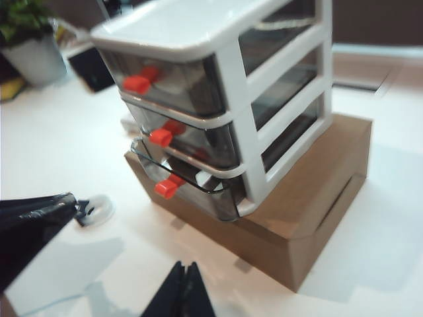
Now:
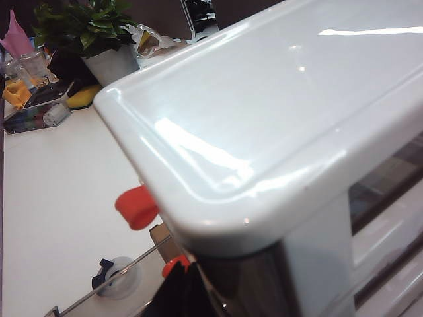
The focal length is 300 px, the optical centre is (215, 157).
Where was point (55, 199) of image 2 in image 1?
[8, 178]
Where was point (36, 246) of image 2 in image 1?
hidden
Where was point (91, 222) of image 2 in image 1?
[54, 184]
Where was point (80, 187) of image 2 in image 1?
[31, 164]
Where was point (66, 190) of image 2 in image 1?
[17, 169]
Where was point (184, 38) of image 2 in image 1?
hidden
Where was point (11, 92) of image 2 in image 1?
out of view
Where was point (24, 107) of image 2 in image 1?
out of view
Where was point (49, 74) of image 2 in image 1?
out of view
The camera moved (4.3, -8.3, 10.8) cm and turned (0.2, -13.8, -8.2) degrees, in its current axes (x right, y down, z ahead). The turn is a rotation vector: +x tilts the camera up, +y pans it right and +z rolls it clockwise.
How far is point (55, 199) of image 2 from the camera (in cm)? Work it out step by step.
In image 1: (8, 178)
Lens distortion: small
With the camera's turn undone = (8, 178) rotated by (-0.2, 13.8, 8.2) degrees = (100, 155)
Shift in x = 100 - 55 = 45 px
Pixels from centre = 100 - 215 = -115 px
Depth = (focal length · move right - pixels from centre · move ahead) / shift = (300 · 4.3 - (-115) · 10.8) / 45 = (1290 - (-1242)) / 45 = 2532 / 45 = 56.3 cm
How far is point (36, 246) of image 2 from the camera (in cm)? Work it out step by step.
In image 1: hidden, so can't triangulate
Estimated depth ≈ 46.9 cm
